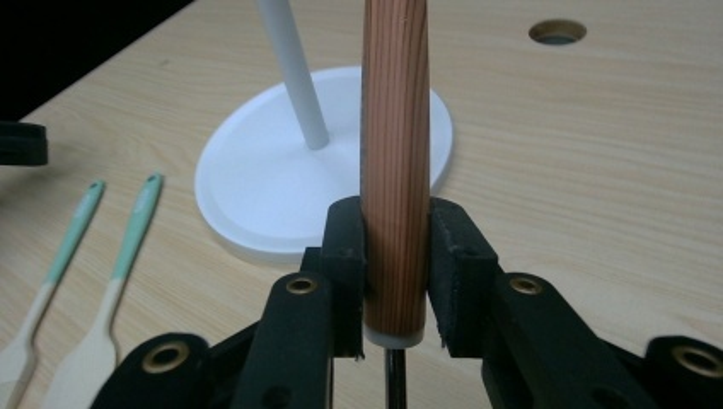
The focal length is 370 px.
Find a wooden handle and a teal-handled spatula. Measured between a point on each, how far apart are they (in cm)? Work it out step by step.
Wooden handle: pixel (394, 65), depth ≈ 7.9 cm
Teal-handled spatula: pixel (19, 353), depth ≈ 23.5 cm
Offset across the image ≈ 25.7 cm
Depth offset = 23.5 - 7.9 = 15.6 cm
Straight-line distance = sqrt(offset across the image^2 + depth offset^2) = sqrt(25.7^2 + 15.6^2) = 30.1 cm
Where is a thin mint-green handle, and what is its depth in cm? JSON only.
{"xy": [147, 200], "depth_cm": 30.0}
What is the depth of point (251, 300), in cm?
23.3
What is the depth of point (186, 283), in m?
0.25
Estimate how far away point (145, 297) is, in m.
0.25
